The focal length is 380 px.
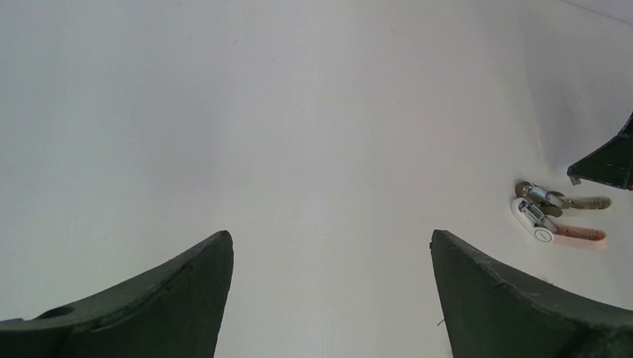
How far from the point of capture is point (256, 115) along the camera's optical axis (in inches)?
16.32

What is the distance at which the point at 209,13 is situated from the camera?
44.2 centimetres

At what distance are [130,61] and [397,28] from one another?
33.9cm

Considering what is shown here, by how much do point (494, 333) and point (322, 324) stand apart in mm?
292

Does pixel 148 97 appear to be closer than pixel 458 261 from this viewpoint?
No

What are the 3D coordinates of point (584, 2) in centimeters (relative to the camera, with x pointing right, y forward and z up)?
(51.3, 70.6, 33.8)

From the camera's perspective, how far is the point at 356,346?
0.361m

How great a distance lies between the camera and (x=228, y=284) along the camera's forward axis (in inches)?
5.65

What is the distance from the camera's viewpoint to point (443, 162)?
1.550 feet

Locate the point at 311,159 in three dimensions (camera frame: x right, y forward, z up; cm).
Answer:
(-0.5, 41.7, 2.1)

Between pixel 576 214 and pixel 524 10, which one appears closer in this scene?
pixel 576 214

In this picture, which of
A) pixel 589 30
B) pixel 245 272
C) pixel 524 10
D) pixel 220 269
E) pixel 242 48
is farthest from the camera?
pixel 589 30

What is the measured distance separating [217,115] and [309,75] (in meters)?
0.121

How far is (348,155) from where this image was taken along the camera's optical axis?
0.433 m

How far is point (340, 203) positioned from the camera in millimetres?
409

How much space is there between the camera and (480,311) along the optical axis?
3.75 inches

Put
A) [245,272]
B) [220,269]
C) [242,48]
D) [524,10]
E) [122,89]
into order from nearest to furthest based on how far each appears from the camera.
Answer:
[220,269] → [245,272] → [122,89] → [242,48] → [524,10]

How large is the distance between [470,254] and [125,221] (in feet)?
1.030

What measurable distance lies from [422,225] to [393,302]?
97 millimetres

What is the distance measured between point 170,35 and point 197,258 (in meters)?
0.371

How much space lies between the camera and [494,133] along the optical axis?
518mm

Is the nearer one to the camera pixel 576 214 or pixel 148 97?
pixel 148 97

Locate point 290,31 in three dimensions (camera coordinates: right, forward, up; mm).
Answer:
(-31, 469, 178)
